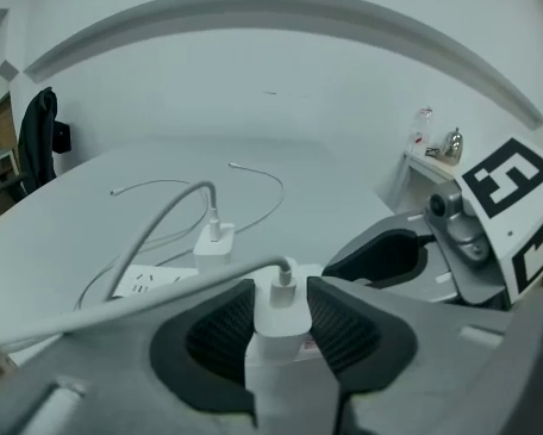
For the strip at (154, 280) and the point at (282, 119), which is farther from the camera?
the point at (282, 119)

Which one is more in the foreground, the point at (206, 200) or the point at (200, 60)?
the point at (206, 200)

Is the separation between the point at (353, 151) and the camera under 2200 millimeters? True or false?
true

Camera-to-point at (245, 48) range?
698 millimeters

Tell me the distance from the camera to the point at (245, 188).
407 millimeters

What is the distance between the camera and the point at (168, 103)?
883 millimeters

